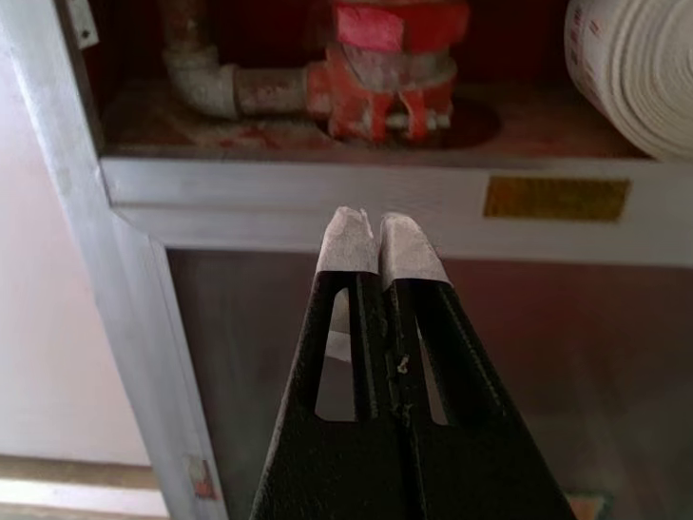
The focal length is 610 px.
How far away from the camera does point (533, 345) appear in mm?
509

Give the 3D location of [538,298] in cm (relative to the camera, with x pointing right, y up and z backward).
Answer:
(14.6, -2.9, -47.3)

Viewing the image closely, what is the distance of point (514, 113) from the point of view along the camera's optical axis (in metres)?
0.480

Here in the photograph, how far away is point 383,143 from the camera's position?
43.6 centimetres

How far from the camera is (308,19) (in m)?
0.466

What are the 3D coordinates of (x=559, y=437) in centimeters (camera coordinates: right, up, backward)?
(20.2, -16.9, -59.0)

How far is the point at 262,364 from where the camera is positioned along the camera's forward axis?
547mm

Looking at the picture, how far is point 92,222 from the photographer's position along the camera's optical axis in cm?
45.4

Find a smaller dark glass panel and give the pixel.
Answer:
[615, 368]

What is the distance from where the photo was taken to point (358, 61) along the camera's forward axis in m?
0.420

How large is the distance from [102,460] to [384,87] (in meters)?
0.933

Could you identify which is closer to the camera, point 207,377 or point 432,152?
point 432,152

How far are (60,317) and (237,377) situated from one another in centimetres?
40.6

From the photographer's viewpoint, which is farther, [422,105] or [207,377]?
[207,377]

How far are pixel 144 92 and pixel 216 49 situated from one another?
7.3cm

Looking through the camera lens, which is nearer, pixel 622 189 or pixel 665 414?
pixel 622 189

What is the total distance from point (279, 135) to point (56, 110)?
6.19 inches

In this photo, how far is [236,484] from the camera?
2.233ft
